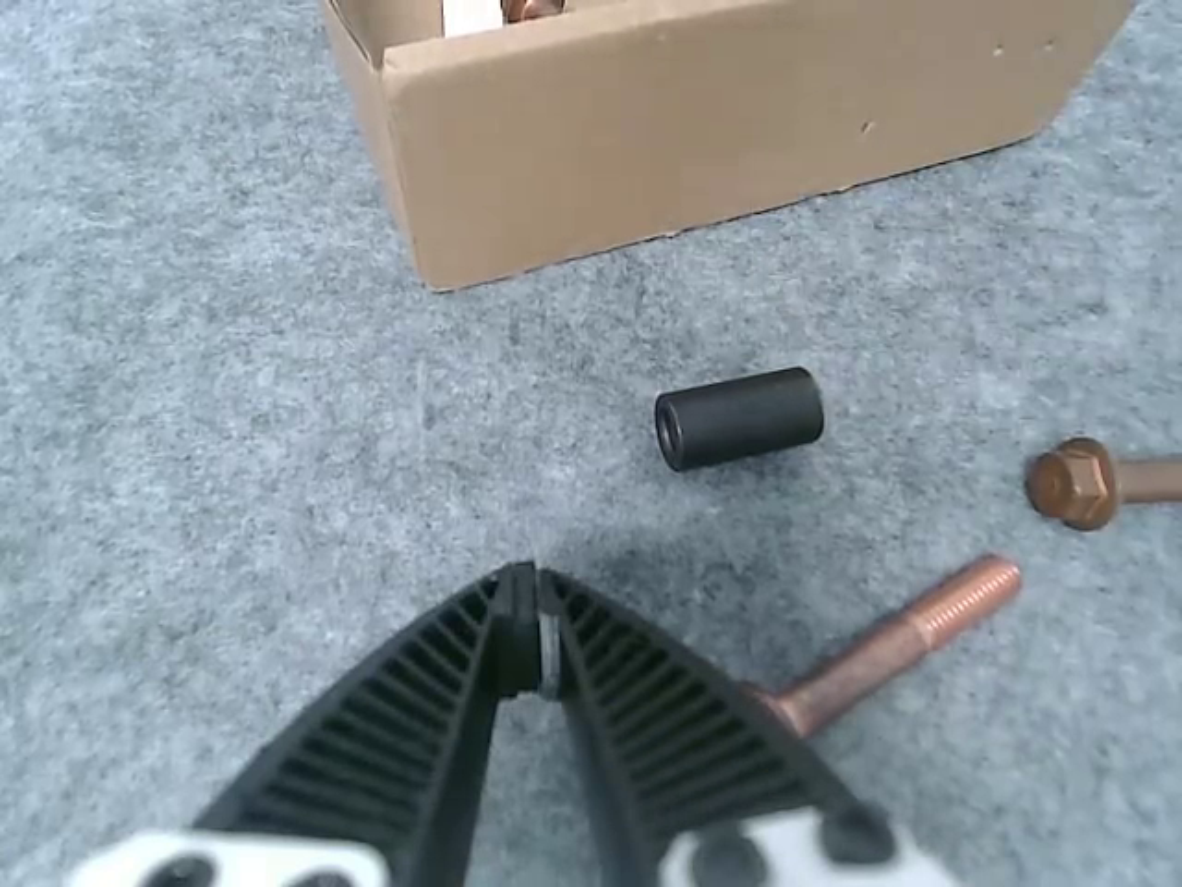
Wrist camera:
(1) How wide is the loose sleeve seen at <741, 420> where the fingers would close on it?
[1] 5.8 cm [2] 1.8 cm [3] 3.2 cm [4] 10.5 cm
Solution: [2] 1.8 cm
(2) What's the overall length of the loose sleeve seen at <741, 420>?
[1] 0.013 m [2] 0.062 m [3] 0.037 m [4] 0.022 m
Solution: [3] 0.037 m
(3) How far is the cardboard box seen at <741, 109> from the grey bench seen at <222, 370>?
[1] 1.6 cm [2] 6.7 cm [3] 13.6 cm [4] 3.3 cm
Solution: [3] 13.6 cm
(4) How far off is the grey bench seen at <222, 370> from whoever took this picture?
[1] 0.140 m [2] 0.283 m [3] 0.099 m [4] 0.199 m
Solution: [4] 0.199 m
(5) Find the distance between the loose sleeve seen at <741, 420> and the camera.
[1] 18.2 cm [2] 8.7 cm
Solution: [1] 18.2 cm
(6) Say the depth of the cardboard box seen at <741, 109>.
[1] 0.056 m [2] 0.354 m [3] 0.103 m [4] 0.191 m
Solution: [4] 0.191 m
